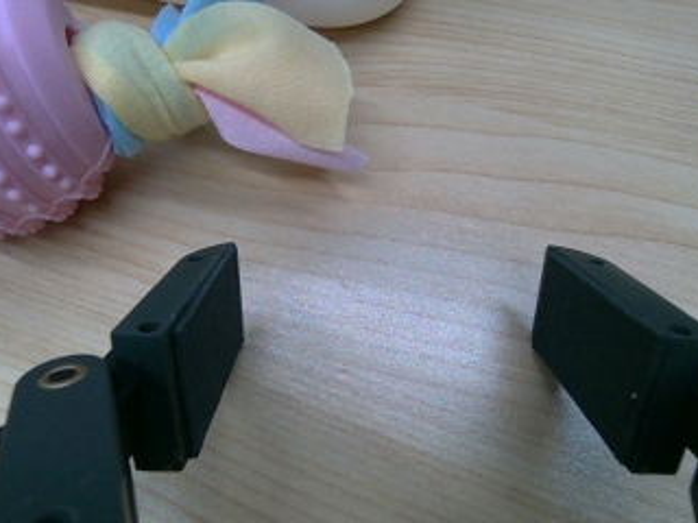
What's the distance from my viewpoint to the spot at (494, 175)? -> 12.6 cm
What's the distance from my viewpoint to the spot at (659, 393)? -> 6.3 cm
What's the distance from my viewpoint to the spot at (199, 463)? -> 9.4 cm
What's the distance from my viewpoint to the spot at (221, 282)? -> 7.9 cm
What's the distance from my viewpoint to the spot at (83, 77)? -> 9.5 cm
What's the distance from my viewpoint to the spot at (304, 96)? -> 10.5 cm
